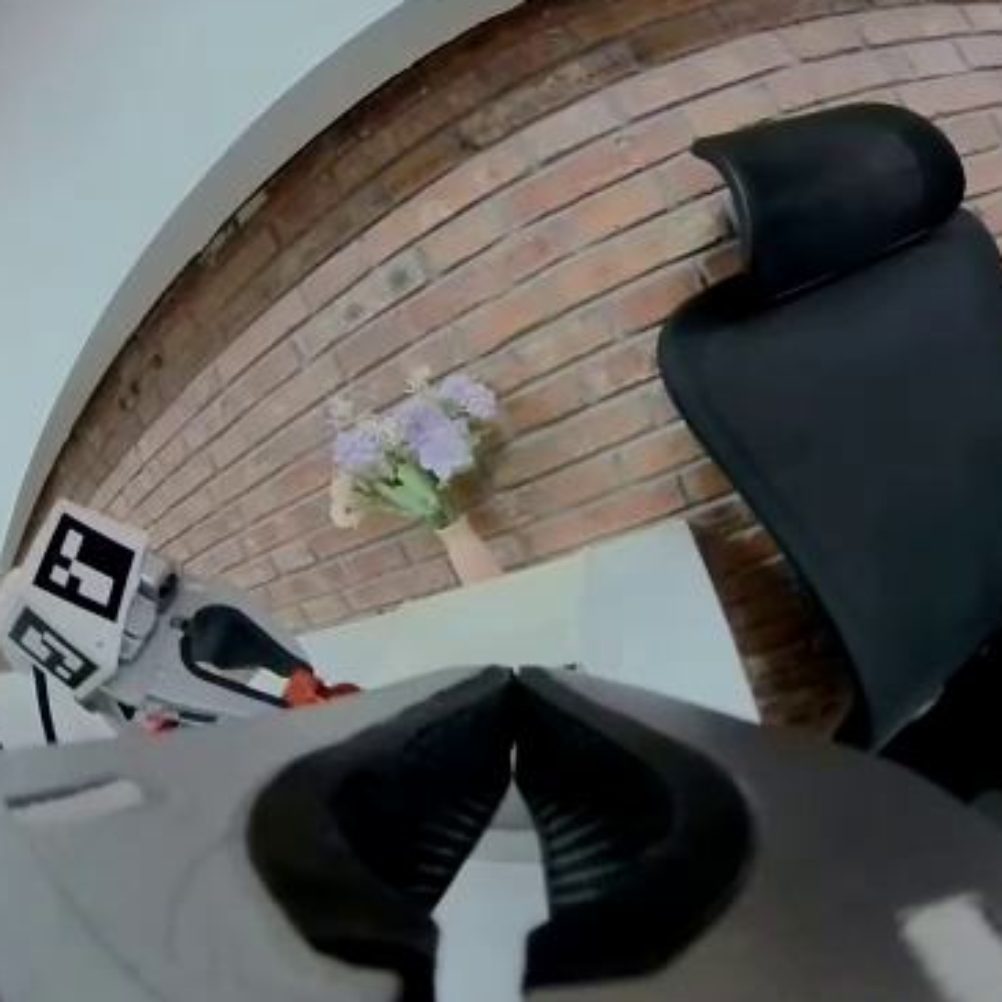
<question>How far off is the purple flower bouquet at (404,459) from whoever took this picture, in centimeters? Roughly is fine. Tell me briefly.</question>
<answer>Around 45 cm.</answer>
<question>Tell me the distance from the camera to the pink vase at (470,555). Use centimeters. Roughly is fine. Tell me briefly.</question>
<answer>Around 55 cm.</answer>
